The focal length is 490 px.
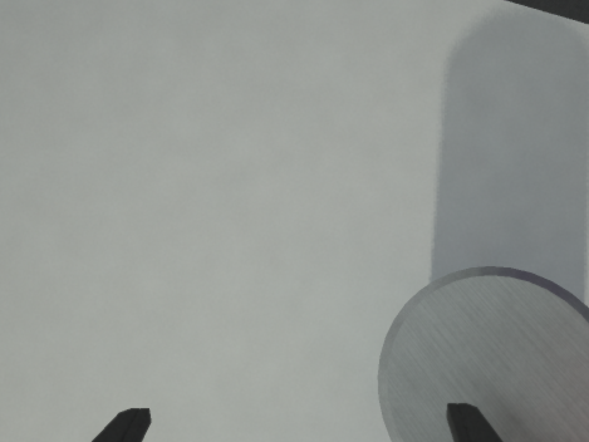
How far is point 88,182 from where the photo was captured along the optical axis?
0.393m

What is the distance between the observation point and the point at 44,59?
46.7 centimetres

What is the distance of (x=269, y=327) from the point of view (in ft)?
0.978

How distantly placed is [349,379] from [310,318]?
0.135 feet

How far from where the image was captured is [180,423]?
11.81 inches

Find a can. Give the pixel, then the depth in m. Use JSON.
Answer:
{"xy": [513, 378], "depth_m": 0.144}

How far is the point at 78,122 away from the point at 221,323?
227mm

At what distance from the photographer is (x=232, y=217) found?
0.333m

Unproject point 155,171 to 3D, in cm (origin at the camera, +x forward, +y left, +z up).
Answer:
(37.2, 10.3, 3.7)

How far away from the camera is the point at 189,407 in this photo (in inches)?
11.86

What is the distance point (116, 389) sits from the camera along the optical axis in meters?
0.324

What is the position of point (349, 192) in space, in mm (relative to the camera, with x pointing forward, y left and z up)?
(306, -35, 18)

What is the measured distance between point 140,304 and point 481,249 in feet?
0.727

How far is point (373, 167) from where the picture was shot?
30.6 cm
